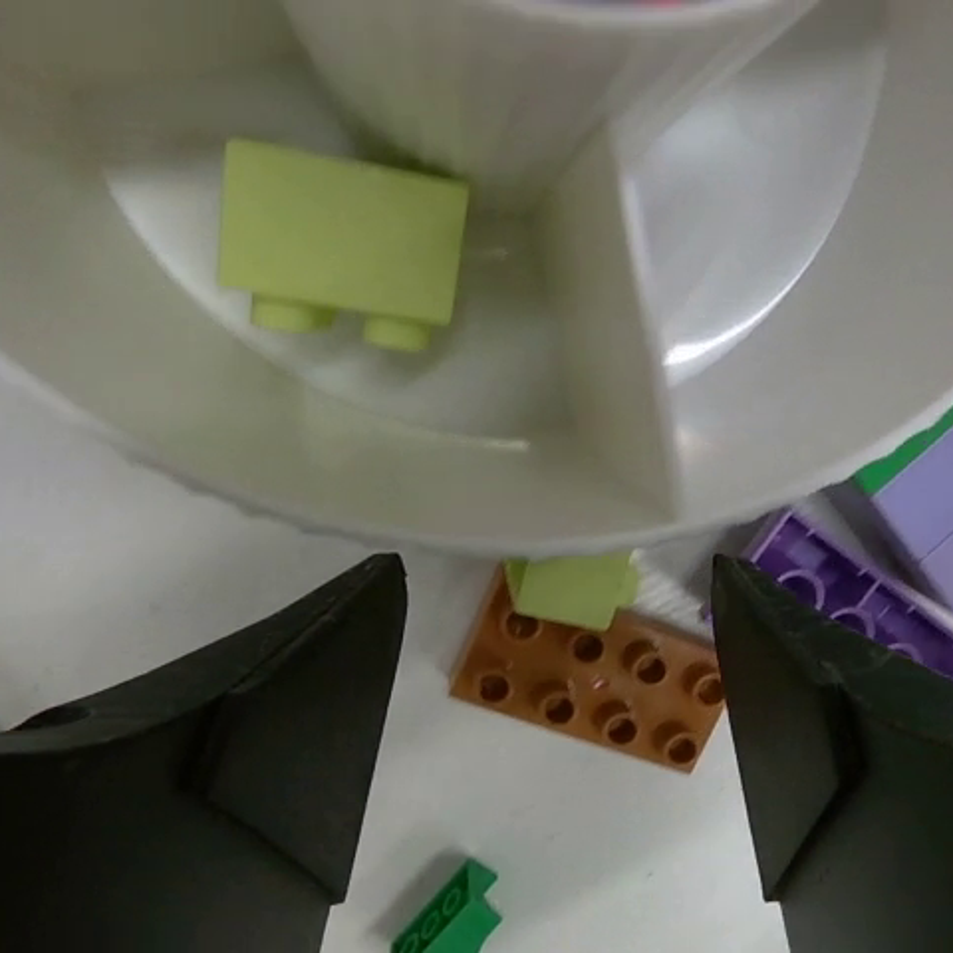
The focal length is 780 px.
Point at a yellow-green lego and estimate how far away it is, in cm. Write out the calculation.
Location: (324, 233)
Opposite edges: (221, 228), (456, 266)
Apparent size = sqrt((456 - 221)**2 + (266 - 228)**2) = 238 px
Physical size ~ 3.1 cm
Depth = focal length * physical size / apparent size = 780 * 3.1 / 238 = 10.2 cm
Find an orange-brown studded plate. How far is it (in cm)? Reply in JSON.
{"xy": [638, 689], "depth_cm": 18.1}
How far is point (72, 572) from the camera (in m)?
0.16
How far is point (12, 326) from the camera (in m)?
0.07
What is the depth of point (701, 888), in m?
0.21
